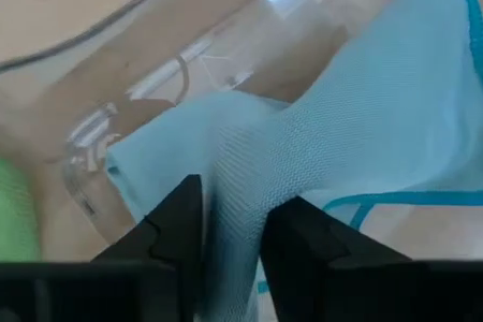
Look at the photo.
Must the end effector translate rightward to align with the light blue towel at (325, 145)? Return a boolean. True
